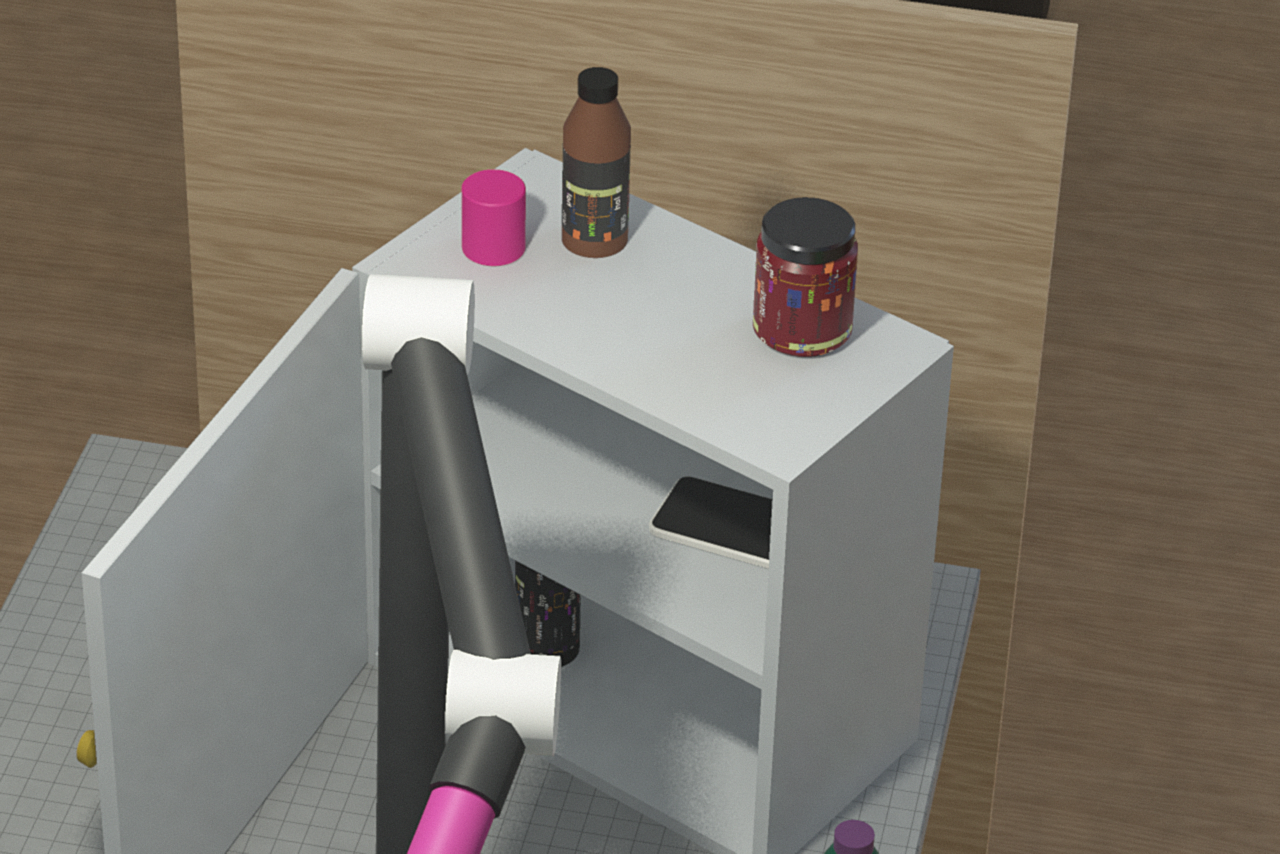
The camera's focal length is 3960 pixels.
Q: What's the depth to the jar near (805, 277)? (Unit: m) Just the number.
A: 2.84
Q: Checking: how far is the cylinder near (493, 217) from my camera right now? (Unit: m) Just the number.
A: 2.94
Q: Depth of the bottle near (596, 168) from the viewer? (Unit: m) Just the number.
A: 2.93
Q: Checking: how far is the bottle near (596, 168) from the jar near (805, 277)? (Unit: m) Just the number.
A: 0.20
Q: In this picture, how far from the camera is the spot at pixel (800, 275)? (Unit: m) Just the number.
A: 2.84
Q: Does the spot at pixel (219, 723) fall at a range of less than 4m from the camera?
A: Yep
Q: Tell me the distance from the viewpoint to the spot at pixel (741, 188). (Unit: m) Just the number.
A: 3.53
Q: What's the camera's distance to the spot at pixel (327, 595)? (Unit: m) Just the number.
A: 3.08
